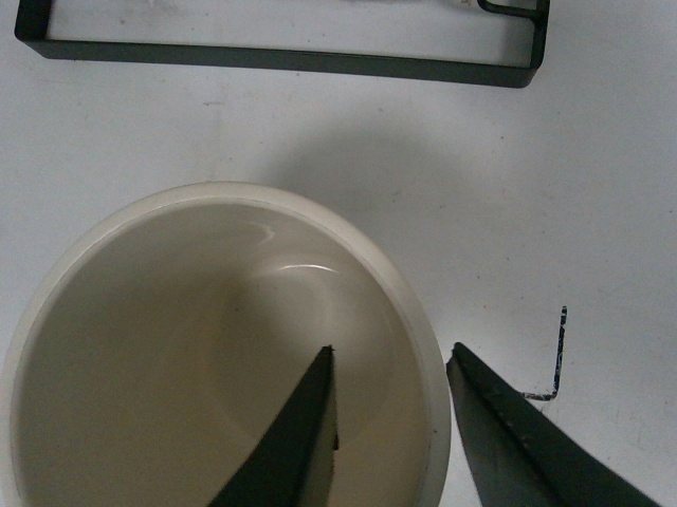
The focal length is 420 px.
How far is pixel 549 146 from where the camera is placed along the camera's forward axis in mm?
165

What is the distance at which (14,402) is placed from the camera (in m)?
0.086

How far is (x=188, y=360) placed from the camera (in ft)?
0.483

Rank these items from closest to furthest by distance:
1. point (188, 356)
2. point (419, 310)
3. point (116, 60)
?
point (419, 310), point (188, 356), point (116, 60)

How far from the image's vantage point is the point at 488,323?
0.161m

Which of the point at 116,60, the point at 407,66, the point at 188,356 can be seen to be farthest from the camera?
the point at 116,60

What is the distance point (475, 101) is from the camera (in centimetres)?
17.0

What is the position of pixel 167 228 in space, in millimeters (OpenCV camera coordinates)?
(-41, -7, 100)

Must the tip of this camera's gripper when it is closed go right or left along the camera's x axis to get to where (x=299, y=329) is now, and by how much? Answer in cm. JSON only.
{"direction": "left", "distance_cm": 2.3}

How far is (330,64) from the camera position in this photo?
0.174 meters

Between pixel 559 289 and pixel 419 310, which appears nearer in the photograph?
pixel 419 310

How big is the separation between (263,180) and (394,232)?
59 mm

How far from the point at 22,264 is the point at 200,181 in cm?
9.1

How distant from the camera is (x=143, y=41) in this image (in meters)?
0.188

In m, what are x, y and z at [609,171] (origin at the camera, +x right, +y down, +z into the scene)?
(0.104, -0.034, 0.161)

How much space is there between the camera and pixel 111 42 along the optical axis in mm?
183

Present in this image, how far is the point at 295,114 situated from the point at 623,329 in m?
0.154

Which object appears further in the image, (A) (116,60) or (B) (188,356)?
(A) (116,60)

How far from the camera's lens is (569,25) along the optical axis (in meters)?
0.169

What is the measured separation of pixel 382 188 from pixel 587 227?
0.080 m

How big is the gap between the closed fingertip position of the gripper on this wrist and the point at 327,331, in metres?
0.063

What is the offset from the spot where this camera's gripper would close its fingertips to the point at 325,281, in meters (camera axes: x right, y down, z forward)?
(-0.013, -0.014, 0.063)

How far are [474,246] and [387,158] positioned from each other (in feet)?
0.162

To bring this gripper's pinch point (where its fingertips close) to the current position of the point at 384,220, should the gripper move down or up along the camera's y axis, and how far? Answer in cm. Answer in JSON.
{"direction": "up", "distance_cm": 3.8}

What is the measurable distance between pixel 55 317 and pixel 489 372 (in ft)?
0.308

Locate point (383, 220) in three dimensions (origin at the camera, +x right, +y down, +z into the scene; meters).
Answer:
(0.018, -0.015, 0.169)
